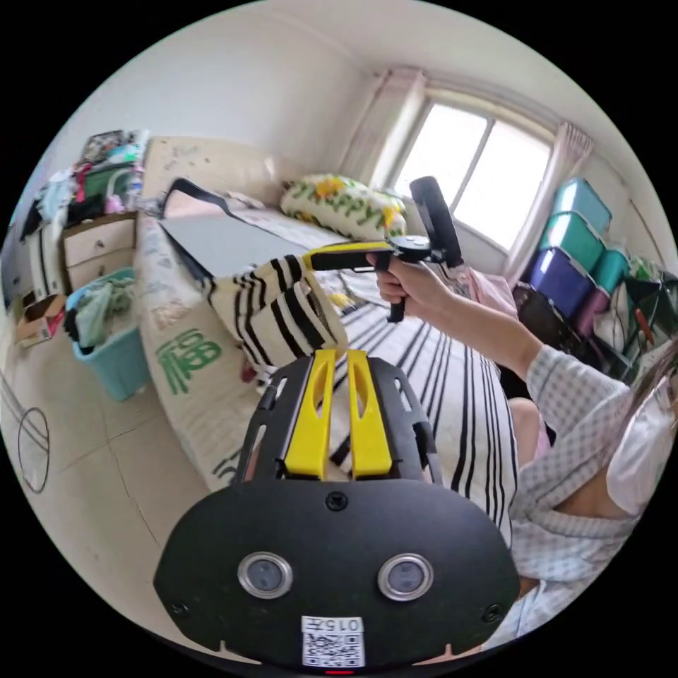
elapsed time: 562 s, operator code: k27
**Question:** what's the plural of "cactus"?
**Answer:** cacti or cactuses

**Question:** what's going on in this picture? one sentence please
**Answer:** someone in a checked top is handling black and white striped bedding with yellow and black grippers, in a bedroom with a window, a laundry-filled blue basket and stacked storage bins.

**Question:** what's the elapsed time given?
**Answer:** 562 s

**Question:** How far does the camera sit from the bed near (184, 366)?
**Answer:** 22.5cm.

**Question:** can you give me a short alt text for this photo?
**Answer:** a fisheye view of a cluttered bedroom where a person uses hand-held grippers on striped fabric over a bed.

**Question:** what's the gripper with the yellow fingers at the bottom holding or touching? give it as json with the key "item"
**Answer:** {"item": "striped fabric"}

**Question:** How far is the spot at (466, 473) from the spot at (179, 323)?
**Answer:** 51.5cm.

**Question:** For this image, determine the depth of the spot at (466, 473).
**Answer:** 21.4cm.

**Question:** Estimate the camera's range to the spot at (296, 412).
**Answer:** 7.9cm.

